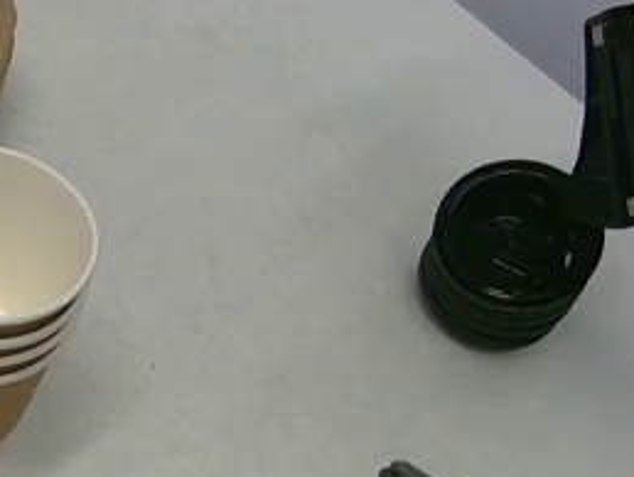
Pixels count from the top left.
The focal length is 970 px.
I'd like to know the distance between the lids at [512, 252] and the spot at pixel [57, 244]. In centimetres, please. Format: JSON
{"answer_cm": 29.3}
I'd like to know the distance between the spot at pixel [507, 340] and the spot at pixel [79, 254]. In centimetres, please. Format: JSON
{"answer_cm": 29.5}
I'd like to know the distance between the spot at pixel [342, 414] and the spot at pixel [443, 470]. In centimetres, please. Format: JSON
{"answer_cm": 6.2}
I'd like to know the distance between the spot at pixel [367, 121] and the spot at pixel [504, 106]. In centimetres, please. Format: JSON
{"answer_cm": 12.6}
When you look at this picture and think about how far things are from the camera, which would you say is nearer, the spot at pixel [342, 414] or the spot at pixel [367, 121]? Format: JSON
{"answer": "spot at pixel [342, 414]"}
